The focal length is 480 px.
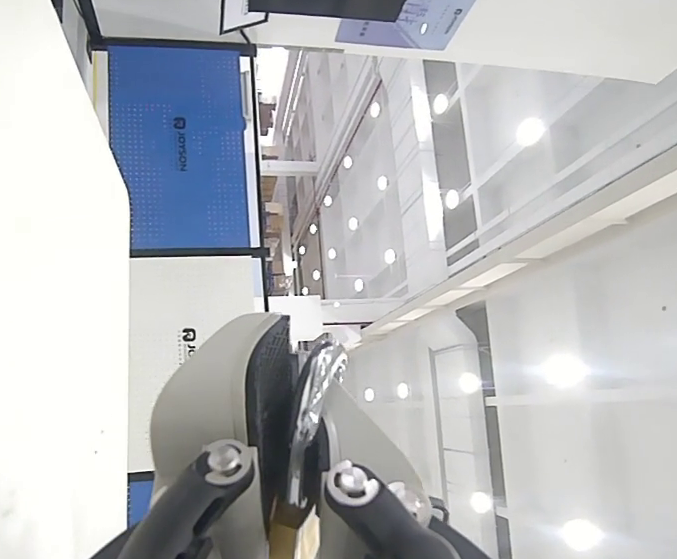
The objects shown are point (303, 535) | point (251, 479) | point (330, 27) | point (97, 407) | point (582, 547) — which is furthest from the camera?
point (582, 547)

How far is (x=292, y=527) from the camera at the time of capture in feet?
0.351

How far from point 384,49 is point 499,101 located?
8.474ft

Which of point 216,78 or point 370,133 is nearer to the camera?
point 216,78

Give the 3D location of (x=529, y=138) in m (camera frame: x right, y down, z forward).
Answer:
(1.930, -1.410, 5.251)

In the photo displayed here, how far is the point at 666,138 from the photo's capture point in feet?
13.723

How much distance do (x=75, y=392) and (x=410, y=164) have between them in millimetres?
6372

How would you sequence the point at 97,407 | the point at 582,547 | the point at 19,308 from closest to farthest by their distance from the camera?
the point at 19,308, the point at 97,407, the point at 582,547

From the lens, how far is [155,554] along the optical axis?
6.8 cm

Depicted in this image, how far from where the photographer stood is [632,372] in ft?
14.589

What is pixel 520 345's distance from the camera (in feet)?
17.629

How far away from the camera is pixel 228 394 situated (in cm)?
10.1

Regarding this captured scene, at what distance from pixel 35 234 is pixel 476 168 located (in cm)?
592.5

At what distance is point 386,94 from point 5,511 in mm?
7047

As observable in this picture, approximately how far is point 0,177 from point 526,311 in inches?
220.76

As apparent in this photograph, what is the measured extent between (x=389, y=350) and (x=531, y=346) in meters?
2.451

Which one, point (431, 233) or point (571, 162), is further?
point (431, 233)

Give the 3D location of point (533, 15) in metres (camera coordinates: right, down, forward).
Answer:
(1.164, -1.571, 3.170)

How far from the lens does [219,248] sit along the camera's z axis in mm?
3072

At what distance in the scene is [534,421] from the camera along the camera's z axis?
511.7cm

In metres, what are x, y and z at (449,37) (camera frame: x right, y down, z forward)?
(0.705, -1.540, 3.371)

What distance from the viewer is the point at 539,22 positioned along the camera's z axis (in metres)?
3.240
